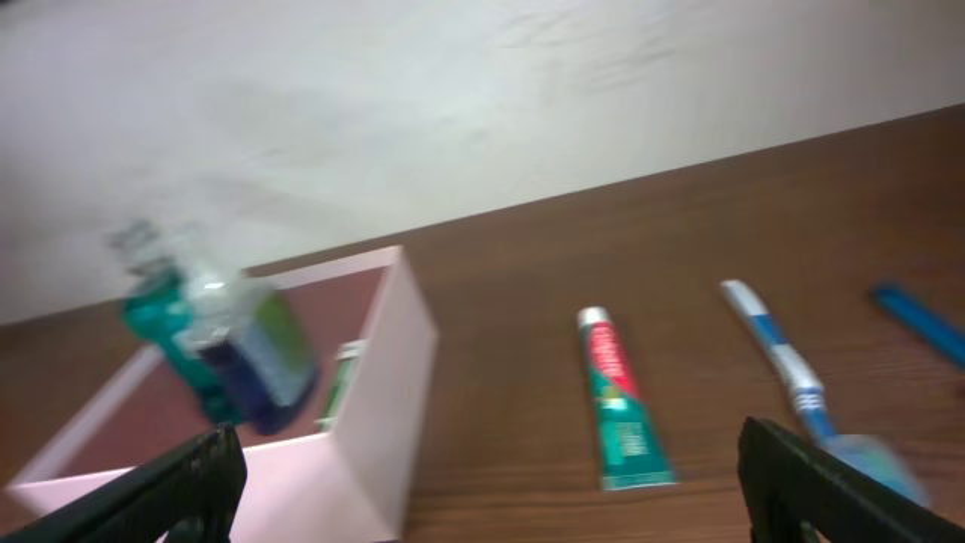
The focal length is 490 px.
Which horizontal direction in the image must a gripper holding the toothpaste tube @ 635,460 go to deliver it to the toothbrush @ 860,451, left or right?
Right.
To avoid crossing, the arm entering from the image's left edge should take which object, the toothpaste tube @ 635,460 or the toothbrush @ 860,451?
The toothpaste tube.
